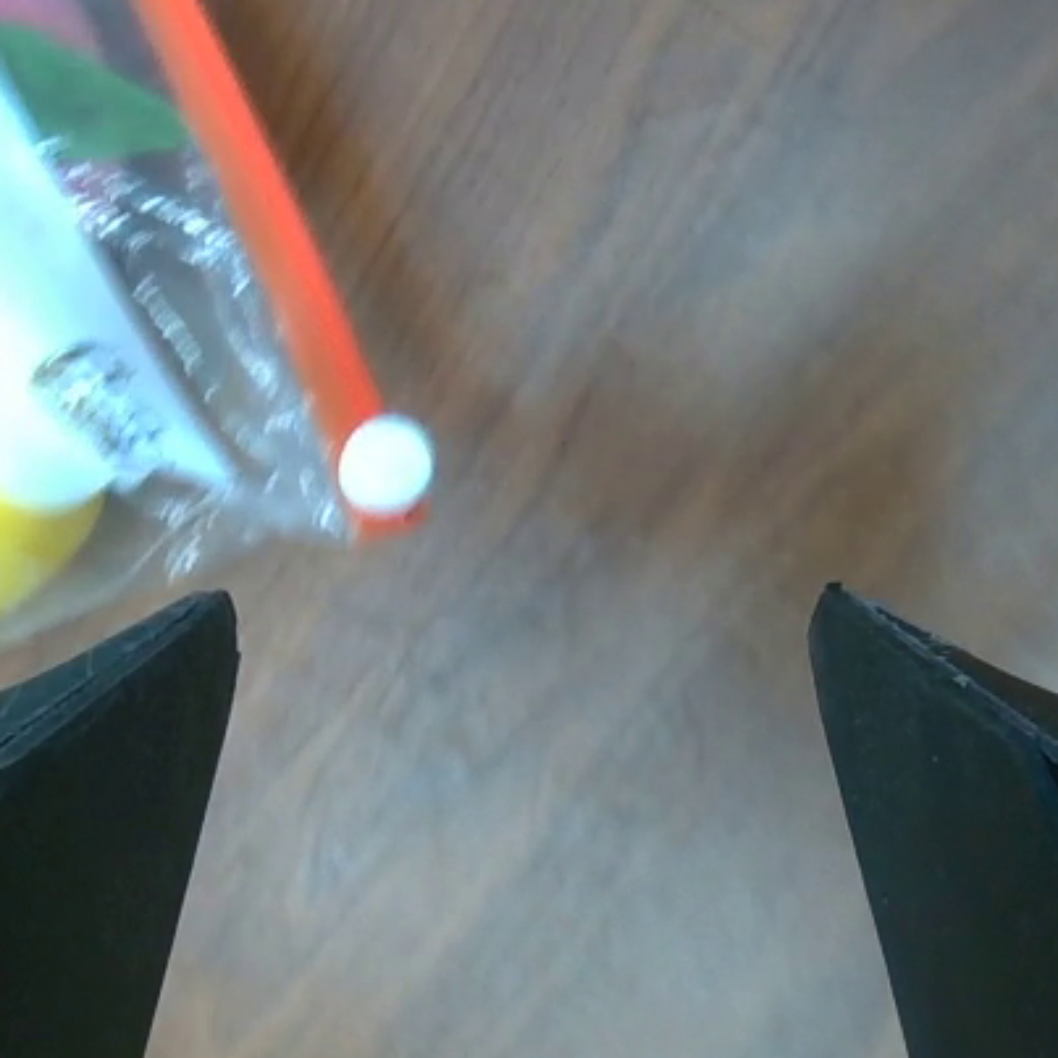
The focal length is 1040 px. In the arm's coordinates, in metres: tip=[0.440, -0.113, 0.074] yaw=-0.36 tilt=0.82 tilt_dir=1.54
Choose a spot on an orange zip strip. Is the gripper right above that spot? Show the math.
Orange zip strip: pixel (208, 90)
Spot straight below the gripper: (623, 545)
Error right in the picture ≈ -0.068 m
Error up in the picture ≈ 0.085 m
Picture right, in the arm's axes = (cos(yaw), sin(yaw)) = (cos(-0.36), sin(-0.36)) = (0.936, -0.352)
Picture up, in the arm's axes = (-sin(yaw), cos(yaw)) = (0.352, 0.936)
Move = error right * picture right + error up * picture up = -0.068 * (0.936, -0.352) + 0.085 * (0.352, 0.936) = (-0.034, 0.103) m
Goal = tip + move = (0.440, -0.113) + (-0.034, 0.103) = (0.406, -0.010) m
Distance to move = sqrt((-0.034)^2 + 0.103^2) = 0.108 m
Lined up (within 0.02 m)? 0.108 >= 0.02, so no
